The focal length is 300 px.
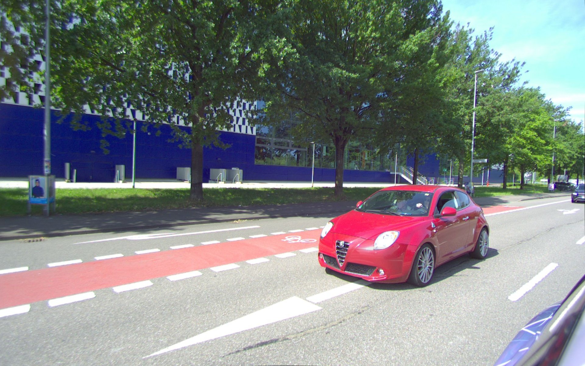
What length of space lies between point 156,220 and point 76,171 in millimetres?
17169

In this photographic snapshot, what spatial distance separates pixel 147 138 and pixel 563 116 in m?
58.3

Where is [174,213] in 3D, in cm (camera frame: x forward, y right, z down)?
(1152, -436, 123)

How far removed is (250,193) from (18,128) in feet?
53.4

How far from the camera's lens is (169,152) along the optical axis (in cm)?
2678

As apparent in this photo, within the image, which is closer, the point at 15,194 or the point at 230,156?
the point at 15,194

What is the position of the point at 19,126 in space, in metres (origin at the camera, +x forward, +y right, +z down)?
(20.43, -18.22, -3.46)

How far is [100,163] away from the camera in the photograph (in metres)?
23.5

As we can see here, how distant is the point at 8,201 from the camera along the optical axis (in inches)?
465

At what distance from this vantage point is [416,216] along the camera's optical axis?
467 cm

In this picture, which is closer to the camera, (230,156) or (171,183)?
(171,183)

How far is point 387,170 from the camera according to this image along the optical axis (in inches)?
1903

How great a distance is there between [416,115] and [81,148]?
78.2 ft

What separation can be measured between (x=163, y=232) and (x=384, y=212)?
235 inches

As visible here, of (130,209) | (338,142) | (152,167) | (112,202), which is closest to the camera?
(130,209)

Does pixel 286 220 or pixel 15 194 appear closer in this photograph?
pixel 286 220

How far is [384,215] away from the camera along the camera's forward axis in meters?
4.89

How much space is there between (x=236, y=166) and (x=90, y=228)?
75.2 ft

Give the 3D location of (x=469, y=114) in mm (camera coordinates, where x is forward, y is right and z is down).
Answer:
(29094, 17419, -6005)

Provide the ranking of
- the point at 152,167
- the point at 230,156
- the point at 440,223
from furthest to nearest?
the point at 230,156 → the point at 152,167 → the point at 440,223

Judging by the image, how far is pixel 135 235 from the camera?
25.6 feet

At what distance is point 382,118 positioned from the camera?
22.4 metres

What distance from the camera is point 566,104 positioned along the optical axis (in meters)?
46.4
